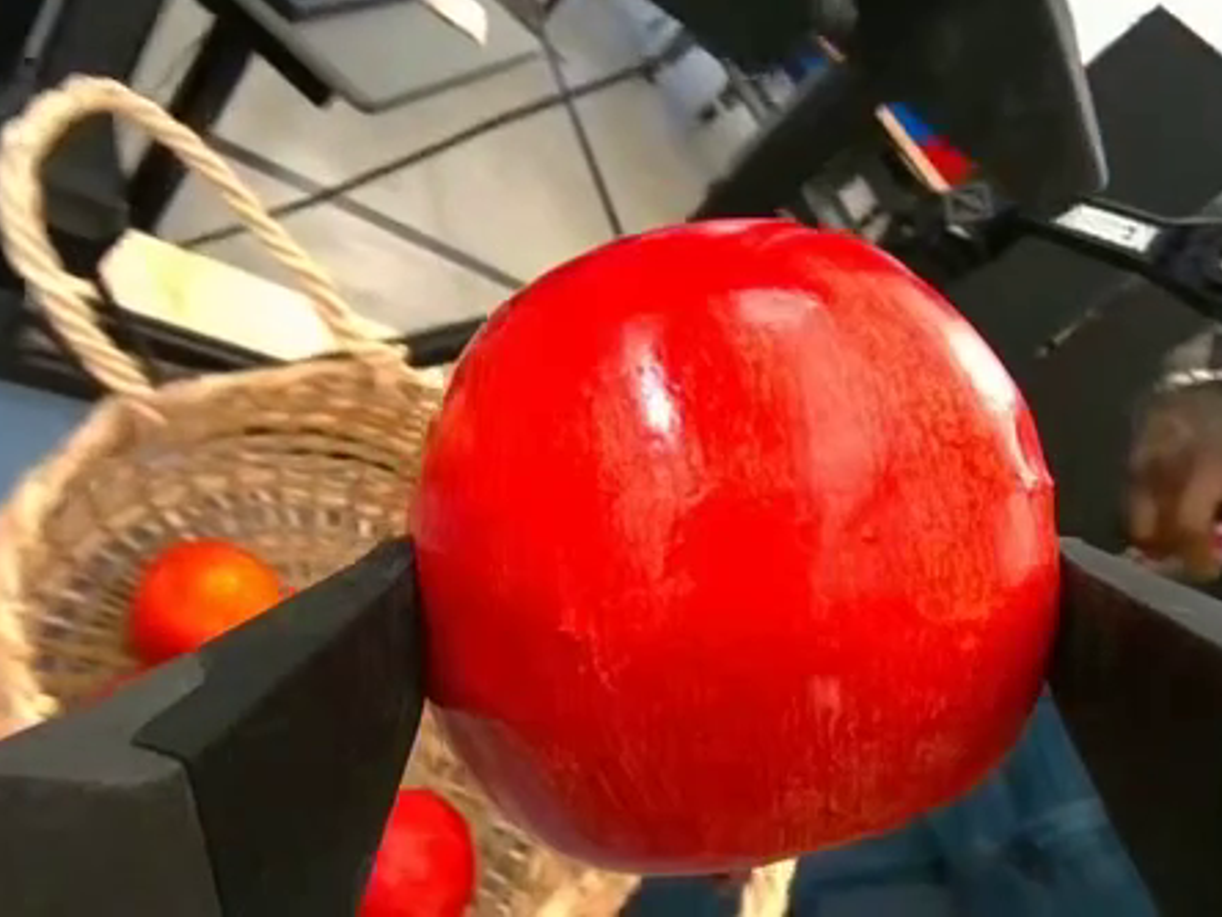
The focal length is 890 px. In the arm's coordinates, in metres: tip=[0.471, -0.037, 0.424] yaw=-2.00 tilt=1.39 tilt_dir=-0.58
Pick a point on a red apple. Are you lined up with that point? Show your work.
Red apple: pixel (736, 535)
Going straight down, the gripper lands at: (730, 585)
Offset right in the picture: about -0.015 m
Offset up in the picture: about -0.016 m, after correcting for the viewing angle (in raw pixels, the point is above the landing spot)
Picture right, in the arm's axes = (cos(yaw), sin(yaw)) = (cos(-2.00), sin(-2.00)) = (-0.416, -0.909)
Picture up, in the arm's axes = (-sin(yaw), cos(yaw)) = (0.909, -0.416)
Move = offset right * picture right + offset up * picture up = -0.015 * (-0.416, -0.909) + (-0.016) * (0.909, -0.416) = (-0.008, 0.020) m
Target = tip + move = (0.471, -0.037) + (-0.008, 0.020) = (0.463, -0.017) m
Length of the move = sqrt((-0.008)^2 + 0.020^2) = 0.022 m
Lined up (within 0.02 m)? 0.022 >= 0.02, so no
